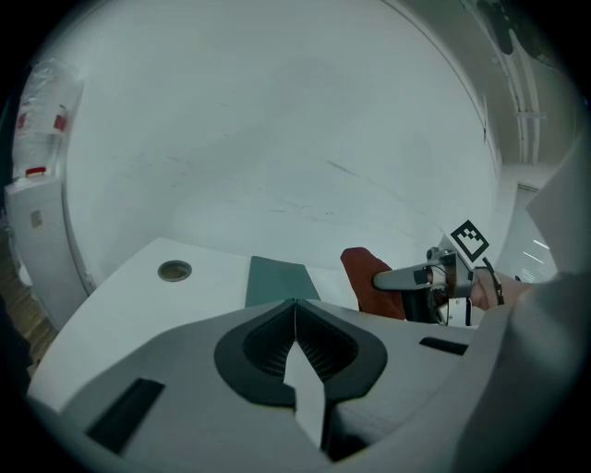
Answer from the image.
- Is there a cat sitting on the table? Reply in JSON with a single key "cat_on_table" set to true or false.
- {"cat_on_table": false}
- I need to know which is nearer the camera, the point seen at [281, 281] or the point seen at [369, 283]. Return JSON.
- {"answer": "point seen at [369, 283]"}
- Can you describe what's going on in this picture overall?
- A fisheye view looks past a grey and black gripper toward a white table against a scuffed white wall. On the table are a flat teal item and a small round object, and at the right a second gripper device with a black-and-white square marker is next to a reddish-brown item. Clear plastic bottles or jugs with red parts sit at the far left.
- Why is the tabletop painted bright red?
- The tabletop isn't red; it's white.
- What depth would a depth sensor at the camera report for the point at [238, 309], in centimeters? Return JSON.
- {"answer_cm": 21.5}
